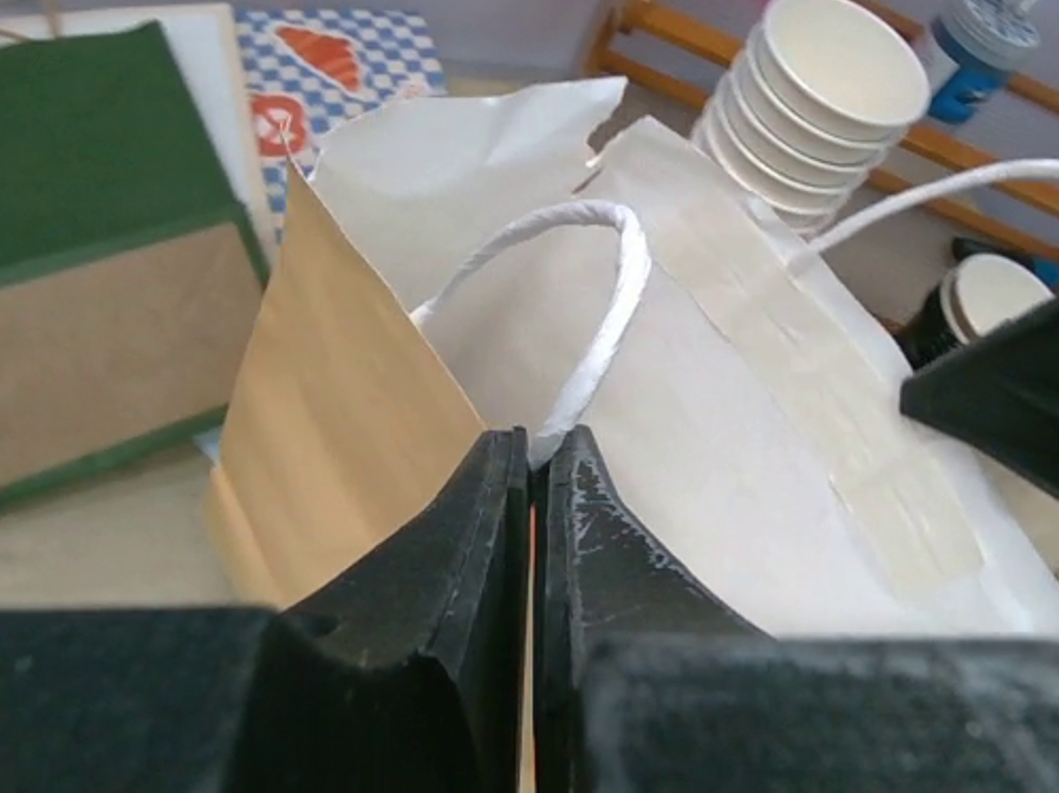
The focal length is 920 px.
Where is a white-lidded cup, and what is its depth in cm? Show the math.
Position in the image: (841, 71)
Edges: (762, 16), (917, 120)
Span in pixels = sqrt((917 - 762)^2 + (120 - 16)^2) = 187 px
Actual span: about 8.7 cm
Depth = focal length * actual span / span in pixels = 920 * 8.7 / 187 = 42.8 cm
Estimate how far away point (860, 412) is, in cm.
29.1
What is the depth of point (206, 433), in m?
0.478
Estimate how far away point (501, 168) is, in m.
0.281
